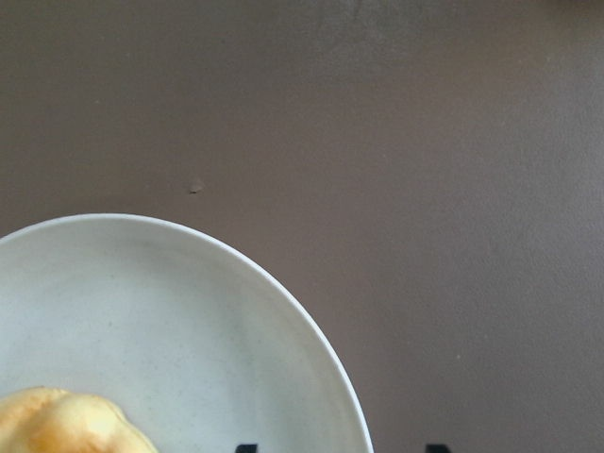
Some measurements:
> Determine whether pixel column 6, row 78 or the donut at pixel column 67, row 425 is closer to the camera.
The donut at pixel column 67, row 425 is closest.
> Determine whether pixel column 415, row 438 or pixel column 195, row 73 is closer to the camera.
Pixel column 415, row 438 is closest.
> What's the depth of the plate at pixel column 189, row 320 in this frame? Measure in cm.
Estimated at 17.6 centimetres.
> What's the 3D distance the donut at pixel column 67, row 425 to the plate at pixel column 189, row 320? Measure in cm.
roughly 5.4 centimetres
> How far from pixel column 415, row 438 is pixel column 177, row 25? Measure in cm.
approx 20.4 centimetres
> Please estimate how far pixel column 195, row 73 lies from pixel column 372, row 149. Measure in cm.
Just about 8.7 centimetres.
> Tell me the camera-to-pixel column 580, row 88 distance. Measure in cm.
Roughly 17.5 centimetres.
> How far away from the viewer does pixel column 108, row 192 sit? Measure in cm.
Close to 19.6 centimetres.
